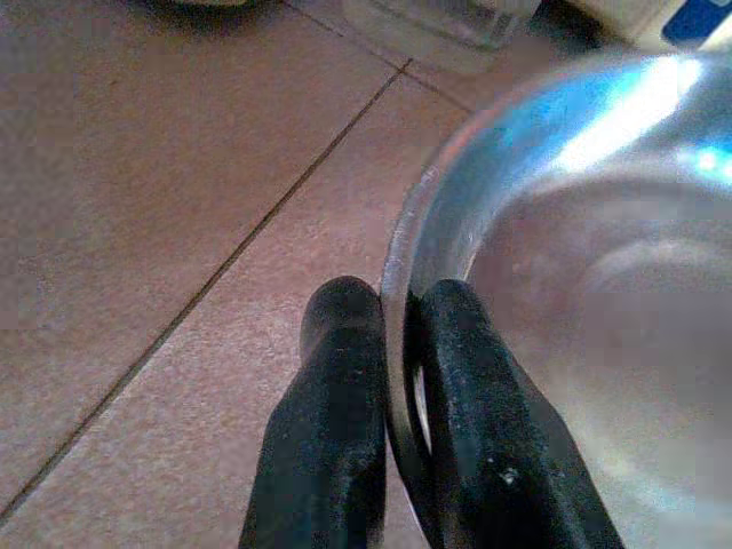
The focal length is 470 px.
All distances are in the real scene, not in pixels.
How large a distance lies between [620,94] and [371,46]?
0.10 metres

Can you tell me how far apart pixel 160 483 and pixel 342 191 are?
9.3cm

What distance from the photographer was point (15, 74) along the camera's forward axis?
136mm

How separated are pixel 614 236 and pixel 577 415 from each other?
0.196 ft

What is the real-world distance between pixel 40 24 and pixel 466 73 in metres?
0.16

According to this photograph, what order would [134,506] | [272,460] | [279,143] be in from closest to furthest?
[272,460]
[134,506]
[279,143]

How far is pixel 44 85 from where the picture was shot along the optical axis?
137 mm

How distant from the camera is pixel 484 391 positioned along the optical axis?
64 millimetres

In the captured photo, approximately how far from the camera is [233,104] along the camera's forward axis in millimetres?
155

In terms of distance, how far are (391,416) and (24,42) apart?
16.0cm

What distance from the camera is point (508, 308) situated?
12.3 centimetres

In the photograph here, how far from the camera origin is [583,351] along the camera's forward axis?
0.399 feet

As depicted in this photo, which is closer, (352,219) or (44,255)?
(44,255)

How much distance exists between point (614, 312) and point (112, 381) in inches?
5.13

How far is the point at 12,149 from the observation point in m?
0.12

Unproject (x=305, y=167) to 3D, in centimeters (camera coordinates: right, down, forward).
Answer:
(-2.1, -3.5, 14.9)

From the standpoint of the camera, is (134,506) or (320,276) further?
(320,276)

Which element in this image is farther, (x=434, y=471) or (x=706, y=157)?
(x=706, y=157)

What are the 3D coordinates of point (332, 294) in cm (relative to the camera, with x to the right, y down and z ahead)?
(-0.7, 0.4, 9.2)

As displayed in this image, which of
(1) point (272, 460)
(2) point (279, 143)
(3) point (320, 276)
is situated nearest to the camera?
(1) point (272, 460)

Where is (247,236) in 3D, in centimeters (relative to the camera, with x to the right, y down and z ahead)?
(-3.5, -1.1, 13.2)

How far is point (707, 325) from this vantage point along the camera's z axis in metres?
0.13

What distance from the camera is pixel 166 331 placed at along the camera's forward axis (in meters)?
0.11
